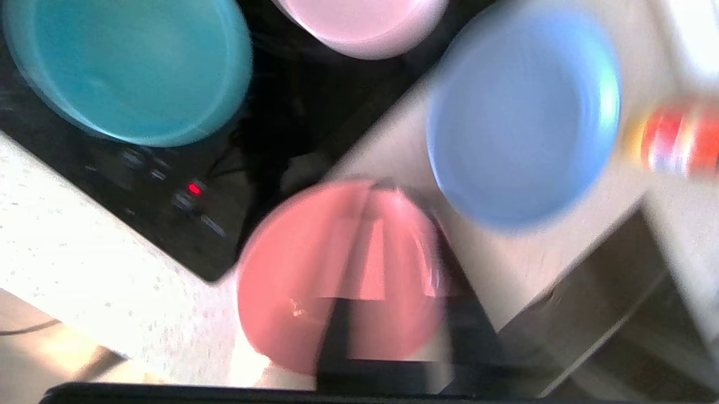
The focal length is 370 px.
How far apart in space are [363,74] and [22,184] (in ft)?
0.935

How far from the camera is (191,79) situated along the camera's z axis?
274 millimetres

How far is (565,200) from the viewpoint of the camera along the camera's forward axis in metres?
0.390

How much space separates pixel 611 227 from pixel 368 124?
32.6 centimetres

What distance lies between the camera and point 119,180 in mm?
296

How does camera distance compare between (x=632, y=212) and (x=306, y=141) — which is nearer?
(x=306, y=141)

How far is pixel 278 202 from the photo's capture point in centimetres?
32.7

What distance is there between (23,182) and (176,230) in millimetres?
115

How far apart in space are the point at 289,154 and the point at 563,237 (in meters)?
0.322

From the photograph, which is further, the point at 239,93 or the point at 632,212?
the point at 632,212

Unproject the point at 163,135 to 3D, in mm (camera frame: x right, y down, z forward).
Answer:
(-149, -54, 272)

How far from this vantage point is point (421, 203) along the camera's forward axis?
357 mm

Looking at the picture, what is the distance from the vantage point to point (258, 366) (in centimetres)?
37.1

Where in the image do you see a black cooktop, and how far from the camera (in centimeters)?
(168,190), 30.7 centimeters

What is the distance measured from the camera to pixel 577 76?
0.356 meters

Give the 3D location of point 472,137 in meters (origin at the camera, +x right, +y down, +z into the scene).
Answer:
(0.107, -0.066, 0.349)

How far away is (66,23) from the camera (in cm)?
25.3
